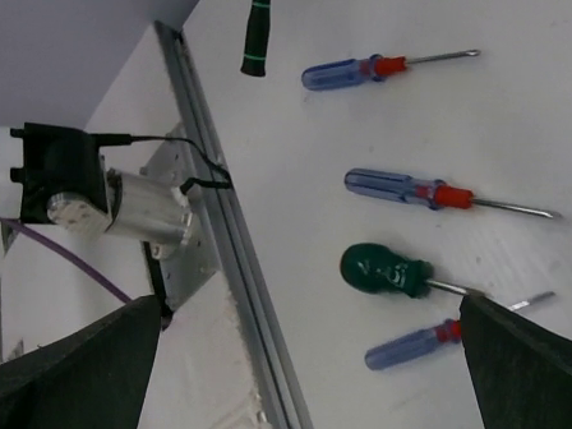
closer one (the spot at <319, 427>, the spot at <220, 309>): The spot at <319, 427>
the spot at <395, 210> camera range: 13.7 inches
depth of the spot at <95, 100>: 29.8 inches
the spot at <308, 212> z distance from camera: 16.2 inches
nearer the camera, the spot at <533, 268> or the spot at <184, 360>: The spot at <533, 268>
